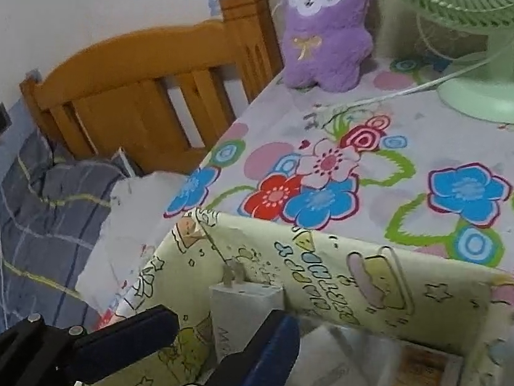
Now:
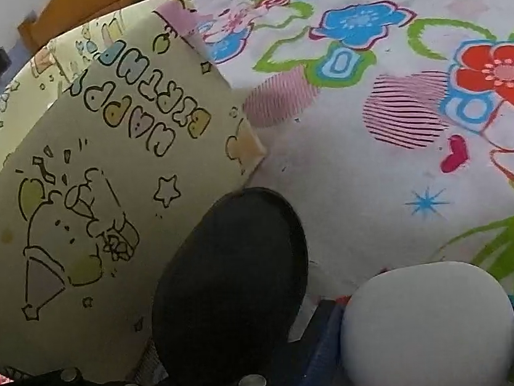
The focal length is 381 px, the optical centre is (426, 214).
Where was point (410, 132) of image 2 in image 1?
out of view
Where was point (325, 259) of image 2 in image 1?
out of view
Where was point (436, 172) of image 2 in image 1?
out of view
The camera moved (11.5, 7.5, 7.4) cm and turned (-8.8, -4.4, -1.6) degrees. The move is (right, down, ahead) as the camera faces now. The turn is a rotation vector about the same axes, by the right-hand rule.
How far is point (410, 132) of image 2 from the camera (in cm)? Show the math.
In image 1: out of view, so can't triangulate
Depth by eye ≈ 18.2 cm
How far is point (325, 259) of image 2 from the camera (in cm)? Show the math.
In image 1: out of view, so can't triangulate
Depth by eye ≈ 14.6 cm
